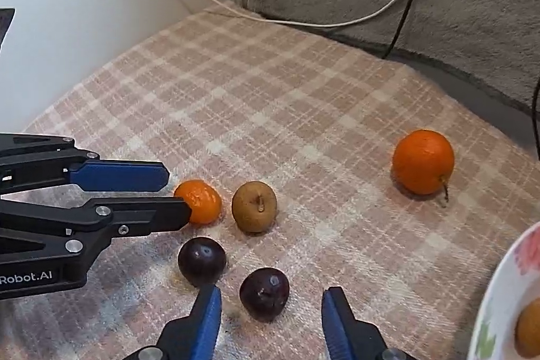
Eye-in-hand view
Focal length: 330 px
If you spun the picture half a turn, which of the plum or the small mandarin at pixel (198, 202) would sit higher in the frame? Answer: The plum.
Scrolling through this picture from its upper end, which of the plum or the small mandarin at pixel (198, 202) do you come across first? Answer: The small mandarin.
